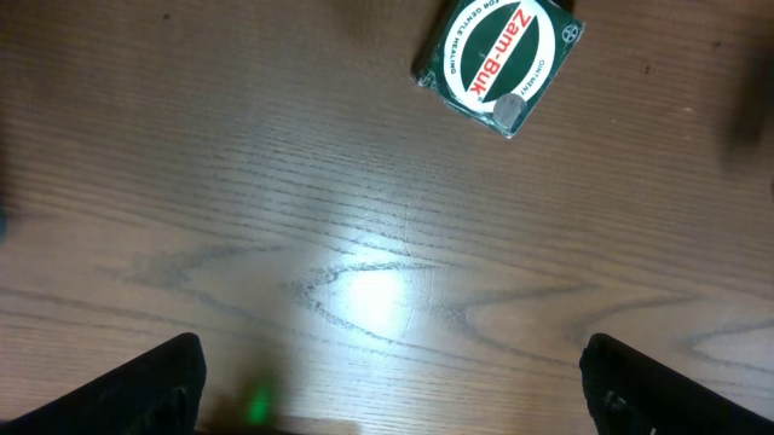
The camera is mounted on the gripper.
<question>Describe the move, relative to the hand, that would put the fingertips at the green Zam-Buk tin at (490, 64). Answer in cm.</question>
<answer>right 5.0, up 5.5, forward 13.5</answer>
